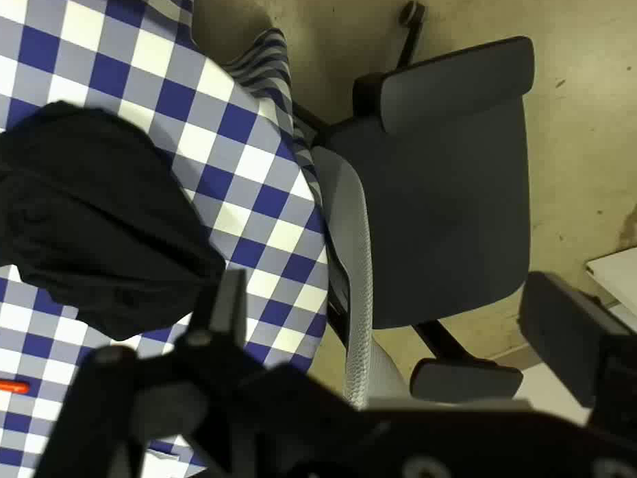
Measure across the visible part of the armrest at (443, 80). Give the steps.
Physical span ~ 10.2 cm
Opposite edges: (437, 57), (453, 116)
Apparent span = sqrt((453 - 437)**2 + (116 - 57)**2) = 61 px
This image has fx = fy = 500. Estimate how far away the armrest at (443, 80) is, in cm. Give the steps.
Depth = focal length * physical span / apparent span = 500 * 10.2 / 61 = 83.6 cm
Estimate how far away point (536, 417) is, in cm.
9.6
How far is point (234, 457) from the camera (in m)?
0.103
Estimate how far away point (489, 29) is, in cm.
136.5
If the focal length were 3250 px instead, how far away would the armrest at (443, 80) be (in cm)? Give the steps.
Depth = focal length * physical span / apparent span = 3250 * 10.2 / 61 = 543.4 cm
